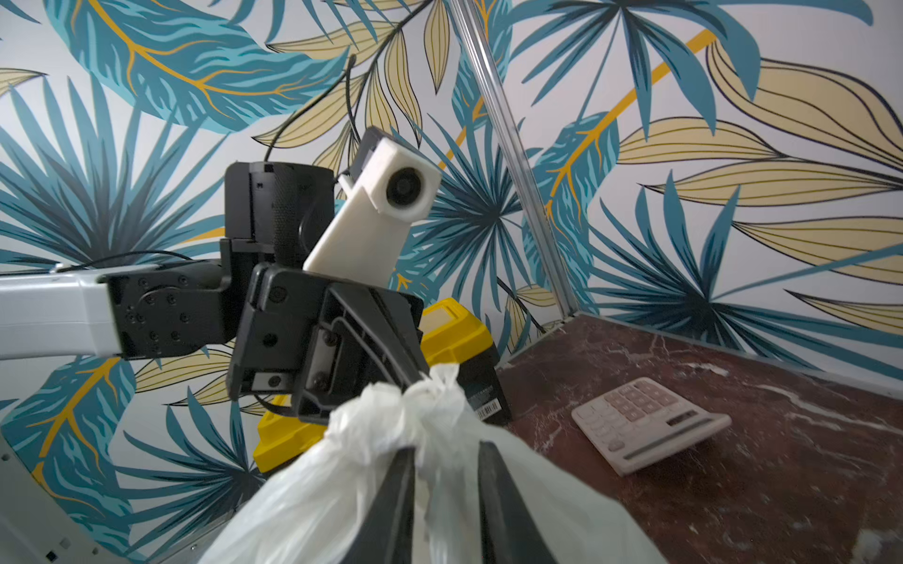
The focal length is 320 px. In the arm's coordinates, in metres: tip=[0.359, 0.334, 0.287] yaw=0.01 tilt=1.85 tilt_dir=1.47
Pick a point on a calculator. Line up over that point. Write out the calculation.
Calculator: at (641, 424)
Going straight down, the gripper lands: below the picture
Offset right in the picture ≈ 0.162 m
Offset up in the picture ≈ 0.254 m
Picture right, in the arm's axes = (cos(yaw), sin(yaw)) = (cos(0.01), sin(0.01)) = (1.000, 0.010)
Picture up, in the arm's axes = (-sin(yaw), cos(yaw)) = (-0.010, 1.000)
Move = offset right * picture right + offset up * picture up = 0.162 * (1.000, 0.010) + 0.254 * (-0.010, 1.000) = (0.159, 0.256) m
Goal = tip + move = (0.359, 0.334) + (0.159, 0.256) = (0.518, 0.590) m
Distance to move = sqrt(0.159^2 + 0.256^2) = 0.301 m
Lined up already (within 0.02 m)? 0.301 >= 0.02, so no
